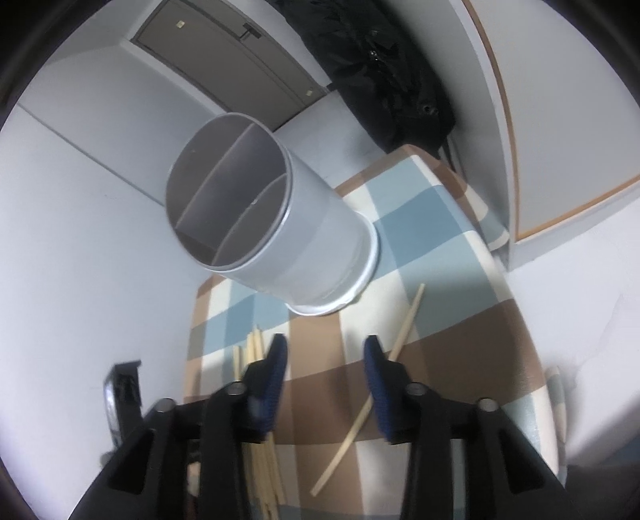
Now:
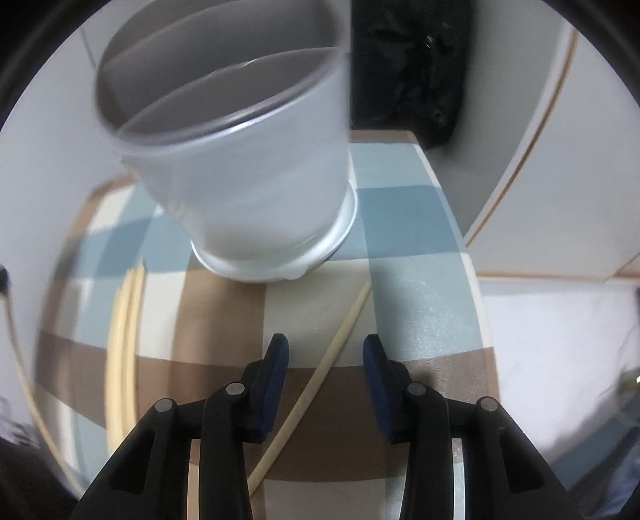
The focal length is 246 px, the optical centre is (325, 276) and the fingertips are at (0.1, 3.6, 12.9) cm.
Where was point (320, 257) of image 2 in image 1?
[363, 281]
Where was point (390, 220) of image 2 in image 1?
[407, 232]
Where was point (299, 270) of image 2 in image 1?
[351, 295]
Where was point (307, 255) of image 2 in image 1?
[353, 284]
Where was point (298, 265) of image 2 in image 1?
[350, 292]
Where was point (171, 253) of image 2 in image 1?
[275, 313]
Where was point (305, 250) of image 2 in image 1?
[352, 280]
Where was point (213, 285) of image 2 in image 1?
[307, 324]
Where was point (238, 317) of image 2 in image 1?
[327, 338]
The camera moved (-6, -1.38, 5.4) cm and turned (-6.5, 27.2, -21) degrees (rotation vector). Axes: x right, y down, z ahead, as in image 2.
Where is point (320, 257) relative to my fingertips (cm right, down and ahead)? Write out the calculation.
In image 1: (363, 281)
Lens distortion: small
Without the rotation = (363, 281) rotated by (6.5, -27.2, 21) degrees = (246, 244)
Parallax in x = 246 − 320 = -74 px
Pixels from centre = 246 − 325 = -79 px
Depth = (focal length × move right − pixels from centre × move ahead) ÷ parallax = (246 × (-6) − (-79) × 5.4) ÷ (-74) = (-1476 − (-426.6)) ÷ (-74) = -1049.4 ÷ (-74) = 14.2 cm
Right of the camera = (x − centre x) × depth ÷ focal length = (320 − 325) × 14.2 ÷ 246 = -0.3 cm
Down from the camera = (y − centre y) × depth ÷ focal length = (257 − 276) × 14.2 ÷ 246 = -1.1 cm
Offset = (right, down, depth) − fingertips = (-0.3, -1.1, 14.2) − (0.1, 3.6, 12.9) = (-0.4, -4.7, 1.3) cm
Between the fingers? no
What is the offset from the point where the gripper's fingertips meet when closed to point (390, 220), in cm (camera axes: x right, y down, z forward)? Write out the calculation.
In image 1: (407, 232)
Lens distortion: small
Without the rotation = (407, 232) rotated by (6.5, -27.2, 21) degrees = (305, 216)
Parallax in x = 305 − 390 = -85 px
Pixels from centre = 305 − 325 = -20 px
Depth = (focal length × move right − pixels from centre × move ahead) ÷ parallax = (246 × (-6) − (-20) × 5.4) ÷ (-85) = (-1476 − (-108)) ÷ (-85) = -1368 ÷ (-85) = 16.1 cm
Right of the camera ≈ 4.4 cm
Down from the camera ≈ -3.8 cm
Offset = (right, down, depth) − fingertips = (4.4, -3.8, 16.1) − (0.1, 3.6, 12.9) = (4.3, -7.4, 3.2) cm
Between the fingers? no
